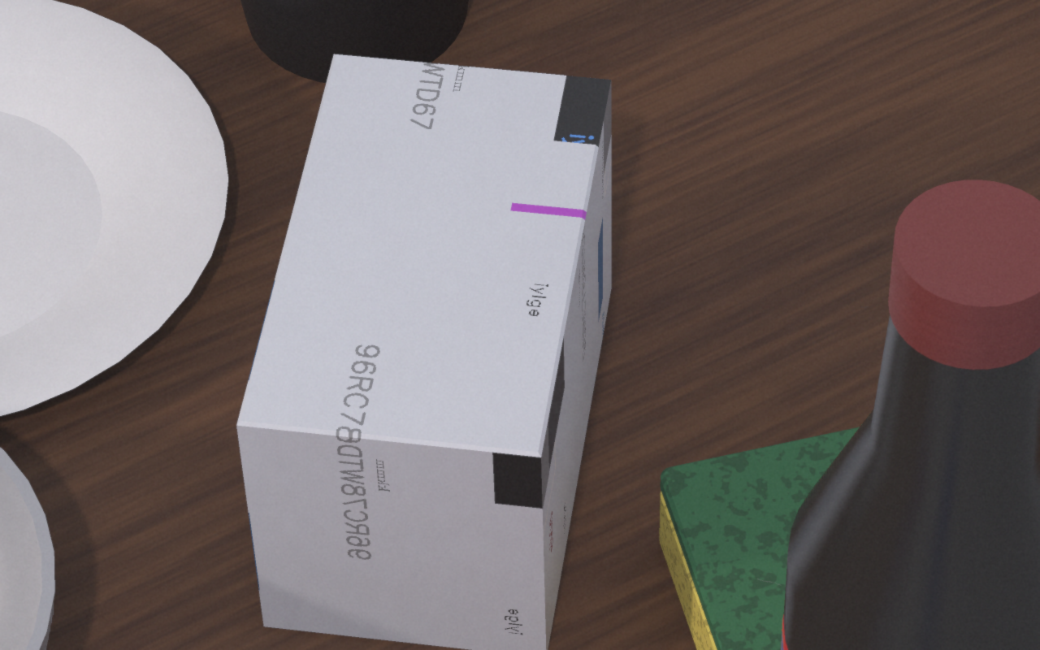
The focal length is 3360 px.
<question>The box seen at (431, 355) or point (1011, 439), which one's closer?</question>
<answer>Point (1011, 439).</answer>
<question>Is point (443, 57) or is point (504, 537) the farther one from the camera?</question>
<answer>Point (443, 57).</answer>
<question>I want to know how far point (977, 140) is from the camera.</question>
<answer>Around 925 mm.</answer>
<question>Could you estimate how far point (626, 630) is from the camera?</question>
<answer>Around 821 mm.</answer>
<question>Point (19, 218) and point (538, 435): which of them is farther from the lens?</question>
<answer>Point (19, 218).</answer>
